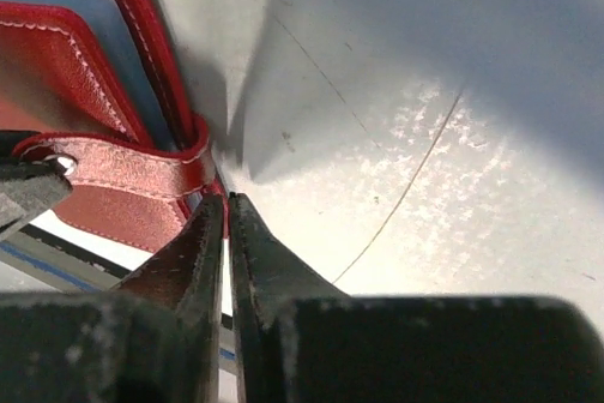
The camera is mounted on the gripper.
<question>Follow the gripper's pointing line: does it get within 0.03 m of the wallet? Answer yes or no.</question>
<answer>no</answer>
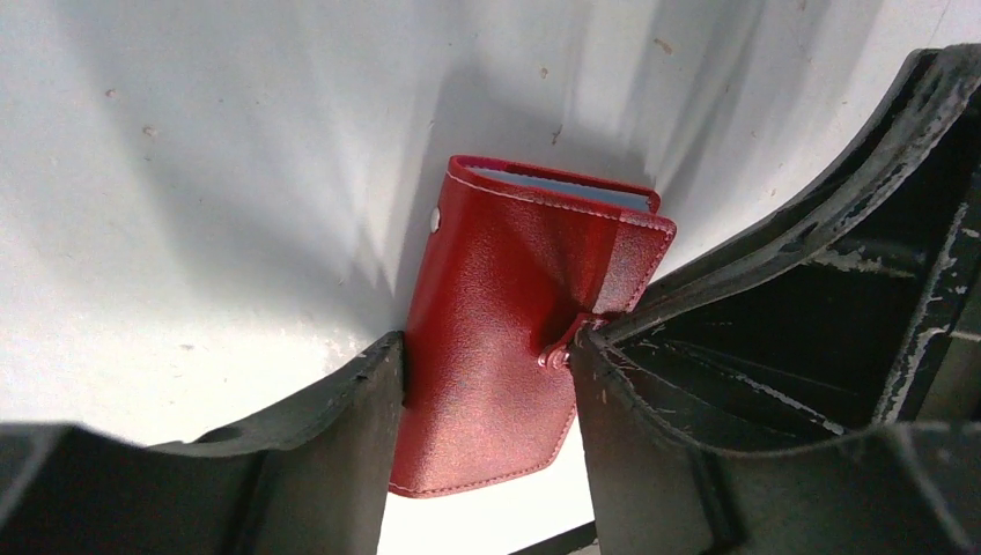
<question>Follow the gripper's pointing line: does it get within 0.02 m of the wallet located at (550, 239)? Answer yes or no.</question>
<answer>no</answer>
